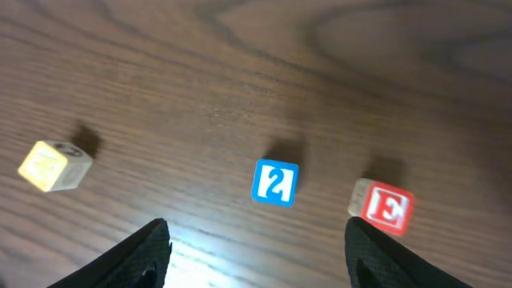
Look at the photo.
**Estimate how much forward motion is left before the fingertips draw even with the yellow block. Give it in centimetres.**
9.8 cm.

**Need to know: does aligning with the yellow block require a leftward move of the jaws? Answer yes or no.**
Yes.

